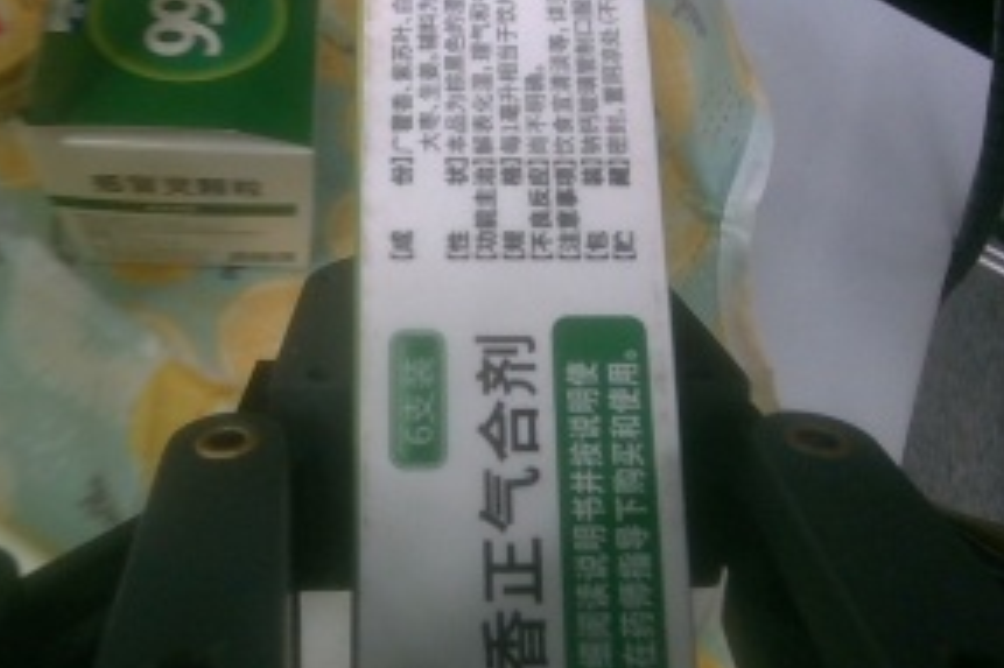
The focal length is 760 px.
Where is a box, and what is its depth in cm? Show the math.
Location: (173, 92)
Opposite edges: (38, 78), (314, 87)
Size in pixels = sqrt((314 - 38)^2 + (87 - 78)^2) = 276 px
Physical size ≈ 7.1 cm
Distance from the camera = focal length * physical size / size in pixels = 760 * 7.1 / 276 = 19.6 cm
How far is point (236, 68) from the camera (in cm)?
20.6
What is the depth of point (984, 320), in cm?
115.5
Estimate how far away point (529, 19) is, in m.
0.07
